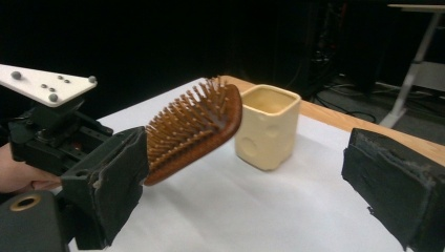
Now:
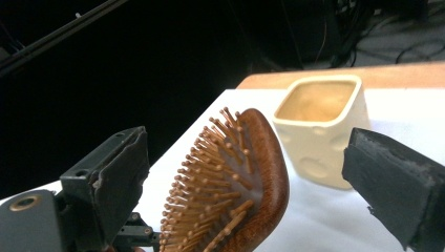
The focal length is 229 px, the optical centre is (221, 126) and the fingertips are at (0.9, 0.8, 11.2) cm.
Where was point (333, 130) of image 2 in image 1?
[271, 120]
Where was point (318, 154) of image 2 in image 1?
[255, 137]
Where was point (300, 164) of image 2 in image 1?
[241, 142]
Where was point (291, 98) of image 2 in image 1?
[252, 94]
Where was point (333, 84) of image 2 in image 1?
[283, 95]
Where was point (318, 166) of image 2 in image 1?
[252, 146]
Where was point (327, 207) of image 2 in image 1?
[247, 178]
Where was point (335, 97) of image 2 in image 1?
[280, 104]
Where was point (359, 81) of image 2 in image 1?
[299, 98]
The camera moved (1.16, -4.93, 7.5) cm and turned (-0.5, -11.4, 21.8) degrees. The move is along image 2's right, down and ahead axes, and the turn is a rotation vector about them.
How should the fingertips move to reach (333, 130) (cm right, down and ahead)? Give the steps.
Same point in image 1: (271, 120)
Lens distortion: small
Corrected for the turn = (271, 120) rotated by (0.5, 11.4, -21.8) degrees = (314, 89)
Parallax in y = 89 - 130 = -41 px
Pixels from centre = 89 - 126 = -37 px
Depth = (focal length * move down - pixels from centre * move ahead) / parallax = (229 * (-4.93) - (-37) * 7.5) / (-41) = (-1128.97 - (-277.5)) / (-41) = -851.47 / (-41) = 20.8 cm
Right of the camera = (x - centre x) * depth / focal length = (333 - 221) * 20.8 / 229 = 10.2 cm
Down from the camera = (y - centre y) * depth / focal length = (130 - 126) * 20.8 / 229 = 0.4 cm
From the fingertips = (right, down, depth) - fingertips = (10.2, 0.4, 20.8) - (0.9, 0.8, 11.2) = (9.3, -0.4, 9.6) cm
Between the fingers? no
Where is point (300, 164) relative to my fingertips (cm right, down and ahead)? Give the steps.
Same point in image 1: (241, 142)
Lens distortion: small
Corrected for the turn = (241, 142) rotated by (0.5, 11.4, -21.8) degrees = (292, 123)
Parallax in y = 123 - 164 = -41 px
Pixels from centre = 123 - 126 = -3 px
Depth = (focal length * move down - pixels from centre * move ahead) / parallax = (229 * (-4.93) - (-3) * 7.5) / (-41) = (-1128.97 - (-22.5)) / (-41) = -1106.47 / (-41) = 27.0 cm
Right of the camera = (x - centre x) * depth / focal length = (300 - 221) * 27.0 / 229 = 9.3 cm
Down from the camera = (y - centre y) * depth / focal length = (164 - 126) * 27.0 / 229 = 4.5 cm
From the fingertips = (right, down, depth) - fingertips = (9.3, 4.5, 27.0) - (0.9, 0.8, 11.2) = (8.4, 3.7, 15.8) cm
Between the fingers? no
